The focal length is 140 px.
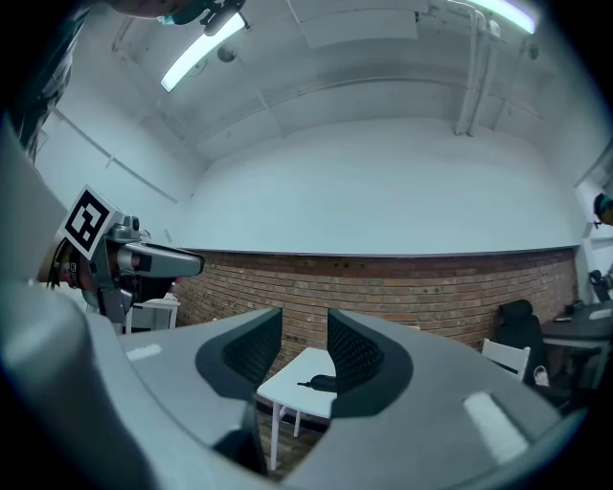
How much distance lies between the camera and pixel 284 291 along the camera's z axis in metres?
1.132

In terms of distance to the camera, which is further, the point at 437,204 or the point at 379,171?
the point at 379,171

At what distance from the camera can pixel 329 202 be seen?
1.125m

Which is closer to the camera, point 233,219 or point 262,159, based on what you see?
point 233,219

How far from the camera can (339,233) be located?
1006mm

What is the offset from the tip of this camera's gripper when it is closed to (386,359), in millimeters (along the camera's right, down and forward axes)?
(42, -1, -59)

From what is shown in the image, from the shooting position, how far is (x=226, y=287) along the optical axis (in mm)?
1345

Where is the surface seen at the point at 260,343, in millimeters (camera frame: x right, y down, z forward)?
(-31, 69, 82)

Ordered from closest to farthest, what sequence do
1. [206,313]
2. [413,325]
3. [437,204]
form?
[413,325] < [437,204] < [206,313]

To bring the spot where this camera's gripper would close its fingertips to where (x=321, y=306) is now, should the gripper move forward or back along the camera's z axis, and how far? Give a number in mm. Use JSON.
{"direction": "forward", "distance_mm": 891}

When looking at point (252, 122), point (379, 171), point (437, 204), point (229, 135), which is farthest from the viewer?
point (229, 135)

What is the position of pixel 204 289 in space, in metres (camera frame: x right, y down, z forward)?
(-1.190, 0.586, 1.443)

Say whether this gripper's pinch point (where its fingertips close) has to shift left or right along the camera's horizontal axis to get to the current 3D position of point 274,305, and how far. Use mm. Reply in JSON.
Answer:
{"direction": "left", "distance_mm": 254}

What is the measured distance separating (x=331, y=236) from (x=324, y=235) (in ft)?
0.188

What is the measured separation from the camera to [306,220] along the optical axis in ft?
3.715

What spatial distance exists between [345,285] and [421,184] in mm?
995

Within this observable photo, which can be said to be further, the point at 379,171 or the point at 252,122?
the point at 252,122

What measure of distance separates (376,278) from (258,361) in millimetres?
1032

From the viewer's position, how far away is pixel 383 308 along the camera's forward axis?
2.800ft

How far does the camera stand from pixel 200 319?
4.309 feet

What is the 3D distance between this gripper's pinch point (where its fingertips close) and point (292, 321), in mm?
1082

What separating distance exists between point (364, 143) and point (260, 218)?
1292 mm

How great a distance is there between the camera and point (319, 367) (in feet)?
2.052

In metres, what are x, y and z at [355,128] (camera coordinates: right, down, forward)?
(0.569, -1.273, 1.374)

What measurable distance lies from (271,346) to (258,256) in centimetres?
133.1

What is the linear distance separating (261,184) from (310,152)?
0.644 metres

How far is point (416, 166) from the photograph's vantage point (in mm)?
985
